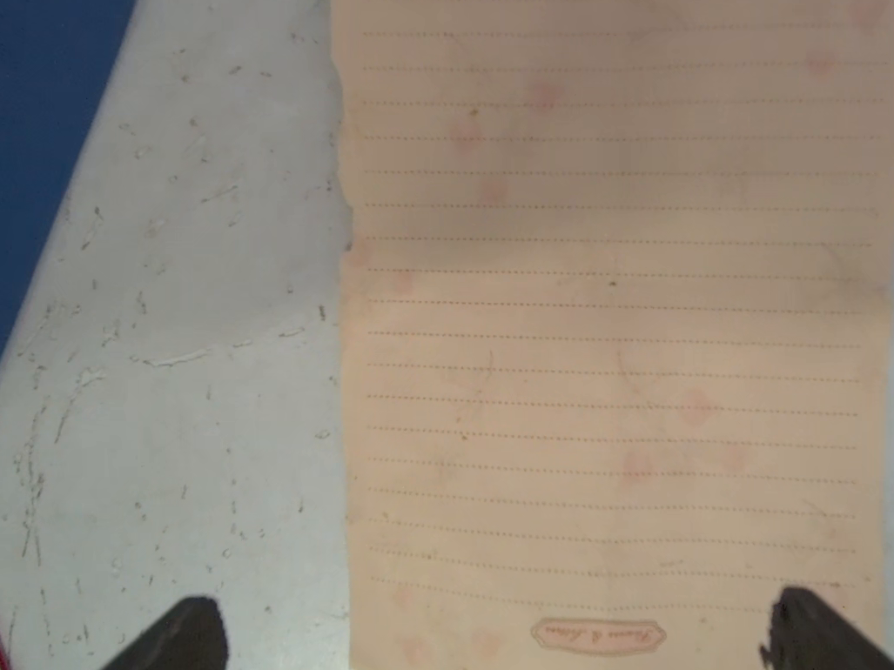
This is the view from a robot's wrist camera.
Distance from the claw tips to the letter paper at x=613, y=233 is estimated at 92 millimeters.
